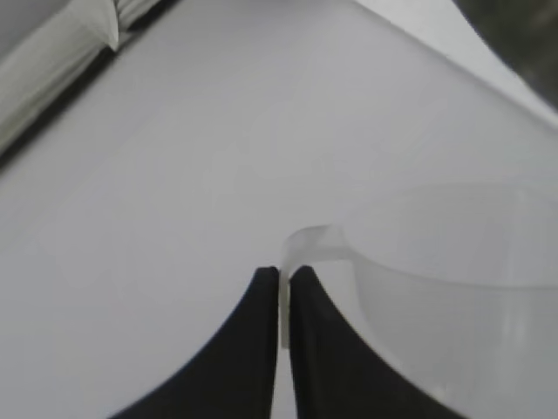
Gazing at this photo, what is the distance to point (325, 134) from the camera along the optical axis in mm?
580

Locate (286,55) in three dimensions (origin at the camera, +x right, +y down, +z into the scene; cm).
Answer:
(0.3, -22.1, 70.0)

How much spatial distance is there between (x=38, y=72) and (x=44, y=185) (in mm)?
239

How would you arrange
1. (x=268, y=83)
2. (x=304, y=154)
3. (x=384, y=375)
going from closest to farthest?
(x=384, y=375)
(x=304, y=154)
(x=268, y=83)

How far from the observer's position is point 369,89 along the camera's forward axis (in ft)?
1.962

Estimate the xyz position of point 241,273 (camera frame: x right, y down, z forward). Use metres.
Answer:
(-0.048, 0.085, 0.503)

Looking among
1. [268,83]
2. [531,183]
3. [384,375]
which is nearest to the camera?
[384,375]

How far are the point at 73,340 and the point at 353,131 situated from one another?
16.30 inches

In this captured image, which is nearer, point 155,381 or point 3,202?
point 155,381

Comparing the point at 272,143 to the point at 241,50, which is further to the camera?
the point at 241,50

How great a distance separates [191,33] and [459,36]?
1.700 ft

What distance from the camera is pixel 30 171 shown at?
0.724 m

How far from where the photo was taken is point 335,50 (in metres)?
0.668

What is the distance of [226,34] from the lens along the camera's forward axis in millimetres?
777

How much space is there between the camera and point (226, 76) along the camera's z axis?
0.712m

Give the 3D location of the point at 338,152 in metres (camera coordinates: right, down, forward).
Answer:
(0.067, -0.056, 0.558)

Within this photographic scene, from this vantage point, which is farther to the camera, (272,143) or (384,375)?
(272,143)

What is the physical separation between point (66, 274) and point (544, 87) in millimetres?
561

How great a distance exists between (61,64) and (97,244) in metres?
0.408

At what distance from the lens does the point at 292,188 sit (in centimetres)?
54.9

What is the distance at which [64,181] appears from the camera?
682 millimetres

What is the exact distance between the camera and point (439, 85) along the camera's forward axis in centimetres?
54.6

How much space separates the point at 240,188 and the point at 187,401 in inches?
20.24
